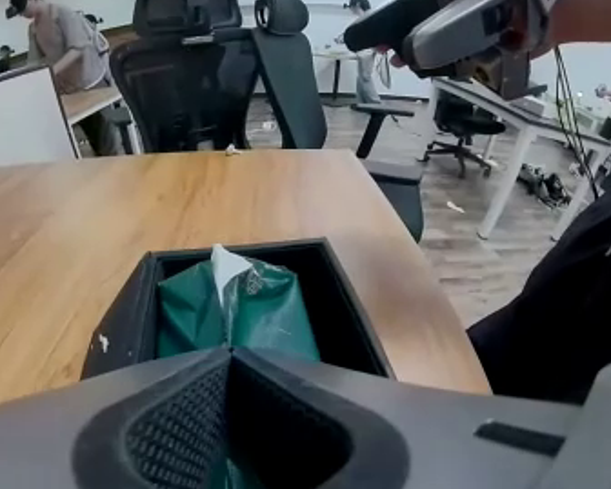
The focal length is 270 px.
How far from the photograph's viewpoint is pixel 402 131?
315.4 cm

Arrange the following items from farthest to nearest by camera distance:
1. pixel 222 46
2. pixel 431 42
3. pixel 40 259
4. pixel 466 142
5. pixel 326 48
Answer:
pixel 326 48, pixel 466 142, pixel 222 46, pixel 40 259, pixel 431 42

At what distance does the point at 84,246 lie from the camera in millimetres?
282

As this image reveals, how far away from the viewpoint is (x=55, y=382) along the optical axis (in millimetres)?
159

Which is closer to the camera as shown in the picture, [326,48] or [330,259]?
[330,259]

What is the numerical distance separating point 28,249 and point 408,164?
2629mm

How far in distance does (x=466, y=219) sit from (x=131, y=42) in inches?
81.19

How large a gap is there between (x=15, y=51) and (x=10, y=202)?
5.17 meters

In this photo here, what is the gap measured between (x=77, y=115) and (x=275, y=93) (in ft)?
3.67

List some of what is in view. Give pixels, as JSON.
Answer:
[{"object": "green wrapper", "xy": [231, 322]}, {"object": "white tissue", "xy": [231, 273]}]

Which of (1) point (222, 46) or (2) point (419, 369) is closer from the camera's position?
(2) point (419, 369)

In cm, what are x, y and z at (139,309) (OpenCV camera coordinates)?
(-8.9, 3.9, 13.2)

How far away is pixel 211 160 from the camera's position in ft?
1.65

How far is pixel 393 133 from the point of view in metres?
3.06

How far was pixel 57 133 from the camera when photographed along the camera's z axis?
72.5cm

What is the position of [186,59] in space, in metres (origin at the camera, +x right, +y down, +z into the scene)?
(-0.329, -0.558, 0.651)

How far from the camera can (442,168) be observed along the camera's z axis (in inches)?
95.45

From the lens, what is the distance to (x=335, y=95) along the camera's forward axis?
3.85 metres
